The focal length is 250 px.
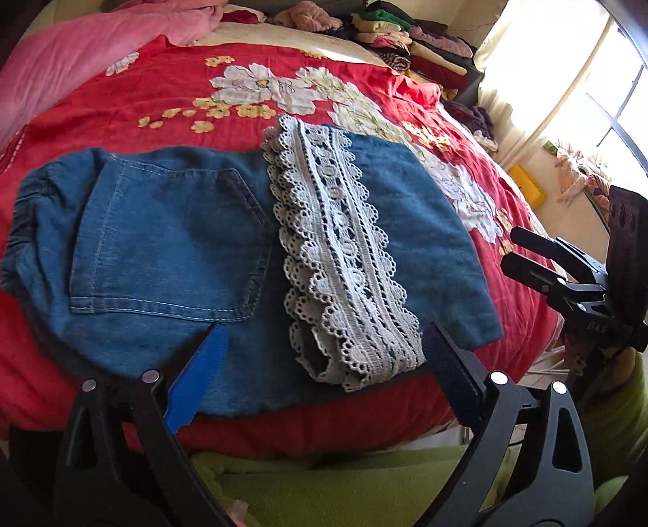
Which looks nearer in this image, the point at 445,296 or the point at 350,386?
the point at 350,386

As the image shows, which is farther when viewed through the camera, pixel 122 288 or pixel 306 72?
pixel 306 72

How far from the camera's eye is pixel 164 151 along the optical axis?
0.143m

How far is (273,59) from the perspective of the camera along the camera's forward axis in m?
0.320

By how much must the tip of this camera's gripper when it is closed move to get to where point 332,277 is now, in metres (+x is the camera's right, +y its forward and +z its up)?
(0.005, 0.001, 0.025)

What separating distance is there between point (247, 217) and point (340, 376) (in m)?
0.105

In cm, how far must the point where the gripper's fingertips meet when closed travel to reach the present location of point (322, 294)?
1.8

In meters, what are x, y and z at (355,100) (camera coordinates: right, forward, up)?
(0.053, 0.351, 0.261)

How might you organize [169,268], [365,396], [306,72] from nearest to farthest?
[169,268] < [365,396] < [306,72]

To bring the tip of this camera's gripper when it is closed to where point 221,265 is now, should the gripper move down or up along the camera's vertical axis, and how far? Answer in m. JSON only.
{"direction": "up", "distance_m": 0.031}

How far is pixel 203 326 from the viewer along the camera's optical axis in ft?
0.345

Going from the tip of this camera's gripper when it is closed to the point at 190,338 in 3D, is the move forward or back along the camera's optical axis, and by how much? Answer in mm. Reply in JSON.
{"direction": "back", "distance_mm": 32}

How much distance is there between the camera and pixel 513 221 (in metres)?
0.318

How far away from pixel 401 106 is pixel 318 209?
1.423ft

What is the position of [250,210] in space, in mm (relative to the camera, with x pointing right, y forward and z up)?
(-45, 148, 30)

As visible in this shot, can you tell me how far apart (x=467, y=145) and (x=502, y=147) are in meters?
1.400

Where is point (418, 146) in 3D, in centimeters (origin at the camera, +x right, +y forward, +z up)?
(14.5, 33.3, 17.1)

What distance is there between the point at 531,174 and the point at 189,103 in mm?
1866

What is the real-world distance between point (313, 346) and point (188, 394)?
67 millimetres

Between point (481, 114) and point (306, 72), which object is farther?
point (481, 114)

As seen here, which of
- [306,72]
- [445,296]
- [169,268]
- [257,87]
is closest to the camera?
[169,268]

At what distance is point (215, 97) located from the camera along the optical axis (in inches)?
9.14

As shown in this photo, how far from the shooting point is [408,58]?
1.229 meters

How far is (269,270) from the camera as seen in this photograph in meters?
0.139

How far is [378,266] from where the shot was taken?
0.508 feet

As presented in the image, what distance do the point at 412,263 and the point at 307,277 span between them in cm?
8.6

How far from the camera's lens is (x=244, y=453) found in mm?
107
